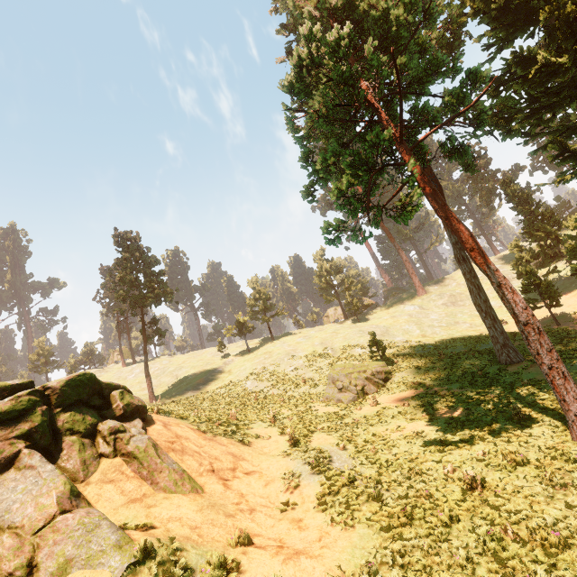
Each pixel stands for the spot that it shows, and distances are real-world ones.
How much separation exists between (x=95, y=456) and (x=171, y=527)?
4.09m

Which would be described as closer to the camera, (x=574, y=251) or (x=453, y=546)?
(x=453, y=546)

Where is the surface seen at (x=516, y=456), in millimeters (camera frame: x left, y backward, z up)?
(-8291, -10508, -6124)

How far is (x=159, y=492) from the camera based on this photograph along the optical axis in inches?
390

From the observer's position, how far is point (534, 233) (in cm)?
3684

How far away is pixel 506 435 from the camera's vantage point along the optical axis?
1198 centimetres

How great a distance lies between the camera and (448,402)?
660 inches

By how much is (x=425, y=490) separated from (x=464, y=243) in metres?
9.73

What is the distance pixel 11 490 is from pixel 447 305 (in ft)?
173

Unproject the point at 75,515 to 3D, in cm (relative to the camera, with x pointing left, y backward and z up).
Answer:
(551, -745, -586)

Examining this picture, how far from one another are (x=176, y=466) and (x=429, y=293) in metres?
55.5

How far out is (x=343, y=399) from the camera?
22125 mm

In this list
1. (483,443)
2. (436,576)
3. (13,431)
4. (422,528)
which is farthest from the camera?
(483,443)

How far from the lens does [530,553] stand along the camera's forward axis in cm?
662

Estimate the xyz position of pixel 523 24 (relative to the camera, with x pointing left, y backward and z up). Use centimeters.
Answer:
(-1427, -1753, 1602)

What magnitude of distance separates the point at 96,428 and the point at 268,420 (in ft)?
34.3

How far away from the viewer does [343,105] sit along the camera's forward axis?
15.6 metres

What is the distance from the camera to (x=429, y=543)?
290 inches

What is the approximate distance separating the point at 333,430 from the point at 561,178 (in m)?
18.6

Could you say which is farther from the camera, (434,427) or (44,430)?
(434,427)

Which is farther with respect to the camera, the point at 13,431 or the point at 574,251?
the point at 574,251

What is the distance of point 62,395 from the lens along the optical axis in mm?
10898

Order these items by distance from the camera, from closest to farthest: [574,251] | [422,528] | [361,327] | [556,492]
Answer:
1. [422,528]
2. [556,492]
3. [574,251]
4. [361,327]
